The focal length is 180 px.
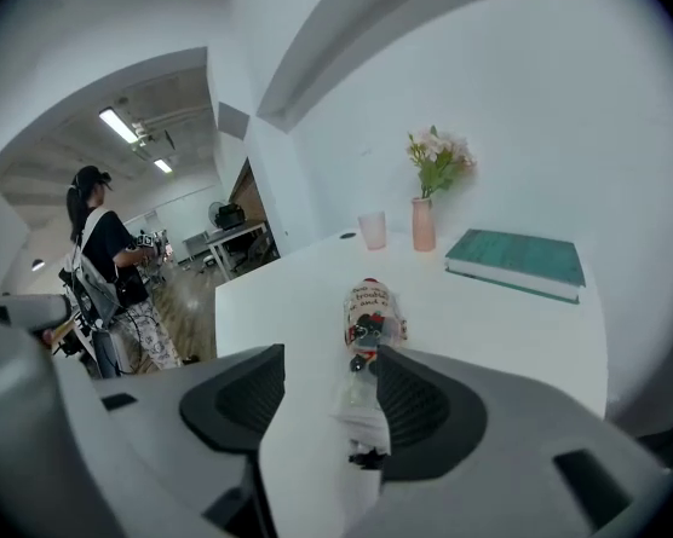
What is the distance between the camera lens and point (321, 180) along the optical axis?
860 millimetres

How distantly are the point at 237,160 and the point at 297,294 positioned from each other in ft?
6.898

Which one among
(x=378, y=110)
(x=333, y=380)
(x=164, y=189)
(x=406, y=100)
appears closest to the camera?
(x=333, y=380)

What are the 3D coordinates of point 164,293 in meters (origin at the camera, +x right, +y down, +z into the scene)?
(-3.524, 0.547, 2.847)

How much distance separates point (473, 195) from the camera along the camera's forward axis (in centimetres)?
36.7

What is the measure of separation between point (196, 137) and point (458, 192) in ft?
16.929

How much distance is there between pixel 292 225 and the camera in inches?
42.59

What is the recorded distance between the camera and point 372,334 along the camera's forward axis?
18.3 cm

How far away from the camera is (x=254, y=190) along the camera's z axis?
81.90 inches

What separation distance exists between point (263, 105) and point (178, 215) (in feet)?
16.192

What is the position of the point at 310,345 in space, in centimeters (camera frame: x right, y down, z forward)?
(-3.9, 11.8, 26.8)

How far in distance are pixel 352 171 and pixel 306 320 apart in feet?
1.969

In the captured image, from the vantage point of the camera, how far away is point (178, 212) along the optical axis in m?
3.735

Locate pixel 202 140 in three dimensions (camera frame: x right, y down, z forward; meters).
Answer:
(-3.225, -3.090, 3.161)

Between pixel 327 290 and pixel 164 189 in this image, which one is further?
pixel 164 189

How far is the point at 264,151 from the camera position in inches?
34.17

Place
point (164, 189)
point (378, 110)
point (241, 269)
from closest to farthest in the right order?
point (378, 110) < point (241, 269) < point (164, 189)

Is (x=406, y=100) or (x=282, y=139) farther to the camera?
(x=282, y=139)

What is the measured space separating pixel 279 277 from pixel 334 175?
1.756ft

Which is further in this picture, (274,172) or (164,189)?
(164,189)

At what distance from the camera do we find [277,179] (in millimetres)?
953

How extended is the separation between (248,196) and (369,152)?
257.4 cm

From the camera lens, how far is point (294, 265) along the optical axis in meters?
0.566
